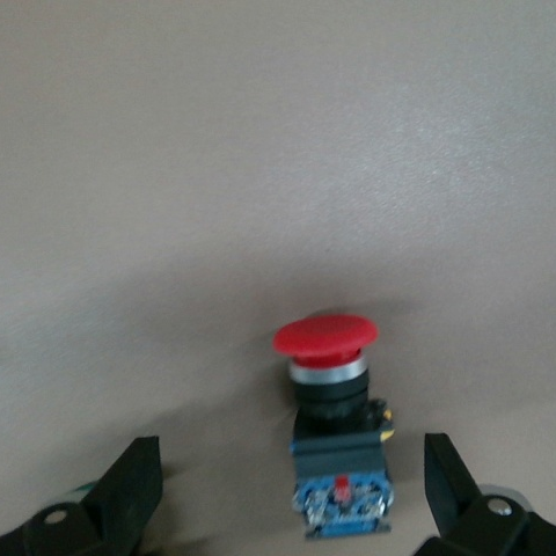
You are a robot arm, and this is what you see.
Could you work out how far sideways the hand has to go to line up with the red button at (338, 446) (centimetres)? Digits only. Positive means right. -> +1.7
